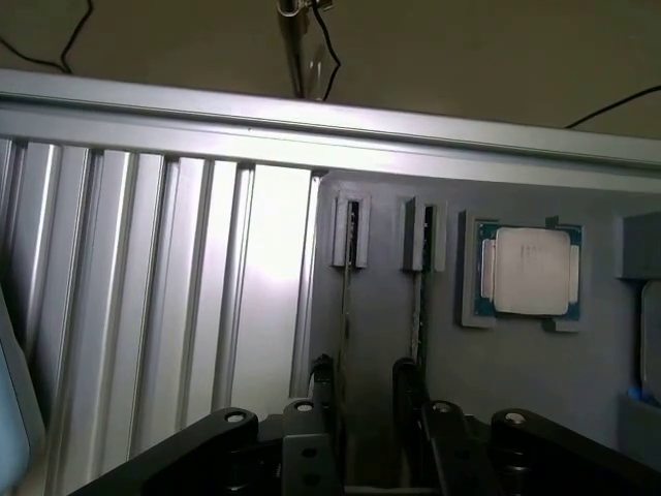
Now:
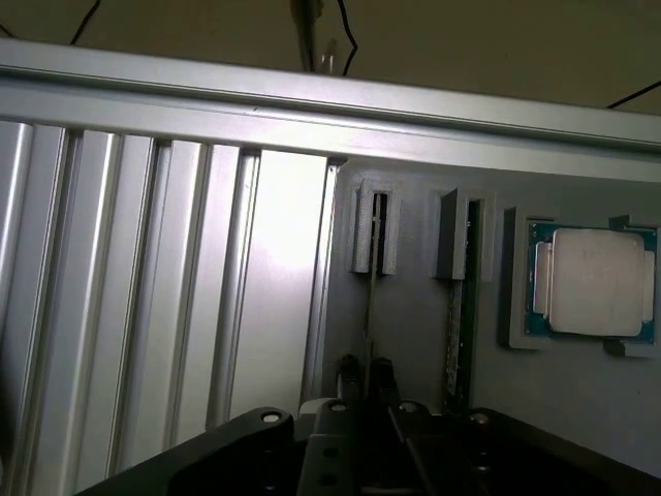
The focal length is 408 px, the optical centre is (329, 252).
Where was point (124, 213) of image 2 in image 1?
[139, 220]
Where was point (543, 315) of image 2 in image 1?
[489, 299]
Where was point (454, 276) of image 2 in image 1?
[414, 268]
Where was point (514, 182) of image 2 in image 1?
[466, 189]
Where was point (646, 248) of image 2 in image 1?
[572, 243]
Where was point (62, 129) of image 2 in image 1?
[86, 149]
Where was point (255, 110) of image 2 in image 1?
[250, 129]
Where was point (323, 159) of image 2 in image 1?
[308, 172]
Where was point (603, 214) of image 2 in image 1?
[540, 215]
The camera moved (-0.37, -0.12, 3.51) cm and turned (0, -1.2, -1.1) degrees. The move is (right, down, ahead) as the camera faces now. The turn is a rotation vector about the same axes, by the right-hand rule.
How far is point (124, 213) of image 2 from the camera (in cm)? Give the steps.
Match in image 1: (139, 220)
Lens distortion: small
Without the rotation = (139, 220) rotated by (0, 1.2, 1.1) degrees = (150, 217)
Shift in x = 150 - 124 = 26 px
Pixels from centre = 150 - 329 = -179 px
Depth = (focal length * move right - pixels from centre * move ahead) / shift = (408 * (-0.37) - (-179) * 3.51) / 26 = (-150.96 - (-628.29)) / 26 = 477.33 / 26 = 18.4 cm
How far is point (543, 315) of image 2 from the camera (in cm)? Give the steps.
Match in image 1: (489, 299)
Lens distortion: small
Without the rotation = (489, 299) rotated by (0, 1.2, 1.1) degrees = (498, 303)
Shift in x = 498 - 543 = -45 px
Pixels from centre = 498 - 329 = 169 px
Depth = (focal length * move right - pixels from centre * move ahead) / shift = (408 * (-0.37) - 169 * 3.51) / (-45) = (-150.96 - 593.19) / (-45) = -744.15 / (-45) = 16.5 cm
